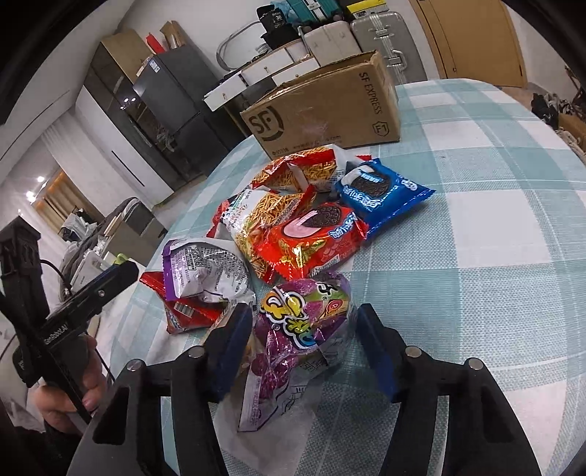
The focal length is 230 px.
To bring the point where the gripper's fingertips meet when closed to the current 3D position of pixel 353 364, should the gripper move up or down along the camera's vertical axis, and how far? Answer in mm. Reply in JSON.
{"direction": "down", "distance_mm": 31}

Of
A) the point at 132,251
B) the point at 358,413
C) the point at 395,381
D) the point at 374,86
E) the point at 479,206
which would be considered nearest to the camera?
the point at 395,381

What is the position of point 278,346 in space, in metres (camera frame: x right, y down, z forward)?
(-0.011, 0.045, 0.100)

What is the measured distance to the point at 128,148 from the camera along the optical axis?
223.8 cm

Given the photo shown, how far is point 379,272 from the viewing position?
15.5cm

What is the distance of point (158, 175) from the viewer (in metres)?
2.645

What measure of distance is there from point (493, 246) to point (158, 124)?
9.809ft

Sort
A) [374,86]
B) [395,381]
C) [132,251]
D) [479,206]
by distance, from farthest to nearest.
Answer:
[132,251], [374,86], [479,206], [395,381]

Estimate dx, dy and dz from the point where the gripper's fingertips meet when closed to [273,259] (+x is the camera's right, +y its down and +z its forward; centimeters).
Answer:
(-2.2, -3.1, 3.7)

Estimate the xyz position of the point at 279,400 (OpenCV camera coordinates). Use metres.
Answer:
(-0.012, 0.075, 0.096)

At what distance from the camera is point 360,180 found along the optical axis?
185 mm

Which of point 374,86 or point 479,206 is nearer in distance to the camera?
point 479,206

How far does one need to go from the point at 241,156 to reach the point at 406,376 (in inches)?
22.80

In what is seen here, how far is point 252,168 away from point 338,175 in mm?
288

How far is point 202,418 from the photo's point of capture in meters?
0.045

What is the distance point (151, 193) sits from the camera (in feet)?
9.787

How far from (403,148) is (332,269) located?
182 millimetres

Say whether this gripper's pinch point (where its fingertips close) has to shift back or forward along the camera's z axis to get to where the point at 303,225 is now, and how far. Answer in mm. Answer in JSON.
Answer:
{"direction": "forward", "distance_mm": 35}

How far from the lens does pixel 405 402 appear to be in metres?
0.051

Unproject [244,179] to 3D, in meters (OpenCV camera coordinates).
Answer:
(-0.110, -0.139, 0.403)

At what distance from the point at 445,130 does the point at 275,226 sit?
0.256 m

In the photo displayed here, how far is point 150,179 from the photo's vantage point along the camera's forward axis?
2719mm

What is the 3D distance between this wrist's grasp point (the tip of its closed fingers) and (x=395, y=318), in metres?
0.057

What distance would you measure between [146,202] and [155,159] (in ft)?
3.343

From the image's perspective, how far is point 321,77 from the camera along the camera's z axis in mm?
211

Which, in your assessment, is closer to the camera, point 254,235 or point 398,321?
point 398,321

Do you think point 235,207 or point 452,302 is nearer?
point 452,302
